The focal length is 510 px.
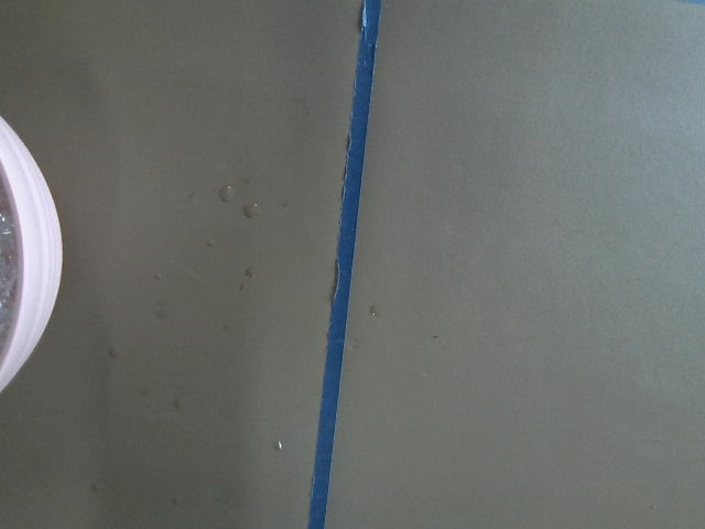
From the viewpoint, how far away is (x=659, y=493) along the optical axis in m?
0.328

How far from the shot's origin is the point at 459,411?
317 millimetres

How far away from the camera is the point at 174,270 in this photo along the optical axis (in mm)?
300

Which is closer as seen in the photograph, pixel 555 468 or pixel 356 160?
pixel 356 160

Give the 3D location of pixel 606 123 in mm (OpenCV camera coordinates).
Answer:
(151, -83, 305)

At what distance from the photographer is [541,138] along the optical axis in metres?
0.304

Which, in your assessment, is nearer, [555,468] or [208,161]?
[208,161]

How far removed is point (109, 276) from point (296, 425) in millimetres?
143

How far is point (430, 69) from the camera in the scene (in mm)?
297

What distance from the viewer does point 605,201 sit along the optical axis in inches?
12.18

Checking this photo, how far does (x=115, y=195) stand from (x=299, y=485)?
20.6 centimetres

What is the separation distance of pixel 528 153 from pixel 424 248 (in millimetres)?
84

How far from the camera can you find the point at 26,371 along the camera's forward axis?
0.300 metres

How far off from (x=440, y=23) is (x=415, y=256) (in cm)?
13.6

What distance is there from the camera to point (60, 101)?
0.944 feet

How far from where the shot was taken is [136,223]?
29.6cm

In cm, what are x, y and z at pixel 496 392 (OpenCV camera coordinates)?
(8.9, 8.1, 31.7)

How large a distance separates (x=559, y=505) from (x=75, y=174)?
0.358 meters

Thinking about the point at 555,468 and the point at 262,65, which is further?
the point at 555,468

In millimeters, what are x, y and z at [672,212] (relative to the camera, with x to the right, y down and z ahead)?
(196, -31, 312)

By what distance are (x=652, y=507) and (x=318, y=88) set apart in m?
0.338
